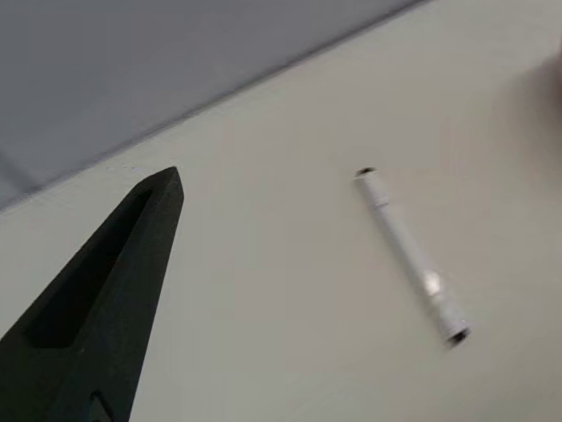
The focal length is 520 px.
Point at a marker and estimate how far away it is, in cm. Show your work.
Location: (427, 280)
Edges: (362, 169), (463, 339)
Apparent span = √((463 - 362)² + (339 - 169)²) = 198 px
Actual span ≈ 15.8 cm
Depth = focal length · actual span / apparent span = 520 · 15.8 / 198 = 41.5 cm
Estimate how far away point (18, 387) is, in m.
0.065
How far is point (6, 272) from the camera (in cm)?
40.8
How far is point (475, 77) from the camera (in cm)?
48.8
